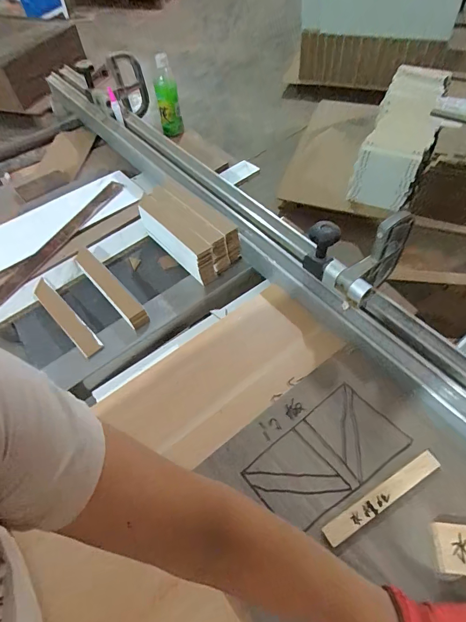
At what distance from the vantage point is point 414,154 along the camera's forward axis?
162.9 cm

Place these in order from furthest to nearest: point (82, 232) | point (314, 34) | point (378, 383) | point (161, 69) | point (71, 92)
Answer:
1. point (314, 34)
2. point (71, 92)
3. point (161, 69)
4. point (82, 232)
5. point (378, 383)

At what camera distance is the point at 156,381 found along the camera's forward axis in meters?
0.594

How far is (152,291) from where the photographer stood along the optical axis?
781 millimetres

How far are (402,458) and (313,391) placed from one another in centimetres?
14.8

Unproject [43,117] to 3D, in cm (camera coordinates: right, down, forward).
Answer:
(-122.2, -125.0, 240.9)

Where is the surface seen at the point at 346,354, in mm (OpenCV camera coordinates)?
(184, 71, 606)

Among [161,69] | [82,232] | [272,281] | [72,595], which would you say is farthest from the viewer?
[161,69]

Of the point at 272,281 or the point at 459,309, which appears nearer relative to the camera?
the point at 272,281

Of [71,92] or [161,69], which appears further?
[71,92]

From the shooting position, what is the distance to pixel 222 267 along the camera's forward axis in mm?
749

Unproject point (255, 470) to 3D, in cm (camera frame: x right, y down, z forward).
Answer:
(3.1, 21.9, 51.3)

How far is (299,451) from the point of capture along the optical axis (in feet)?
1.715

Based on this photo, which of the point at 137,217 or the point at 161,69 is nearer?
the point at 137,217

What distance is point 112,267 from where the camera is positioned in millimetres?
812

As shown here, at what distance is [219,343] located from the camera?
0.637 metres

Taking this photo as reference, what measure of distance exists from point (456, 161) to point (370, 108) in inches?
33.41

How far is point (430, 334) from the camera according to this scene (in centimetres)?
57.1

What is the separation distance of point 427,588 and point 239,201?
69.1 cm

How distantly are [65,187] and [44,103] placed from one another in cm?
161.7

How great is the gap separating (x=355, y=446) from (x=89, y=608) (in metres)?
0.385

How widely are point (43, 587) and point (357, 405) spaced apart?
46.6 centimetres

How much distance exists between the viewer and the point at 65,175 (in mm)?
1023
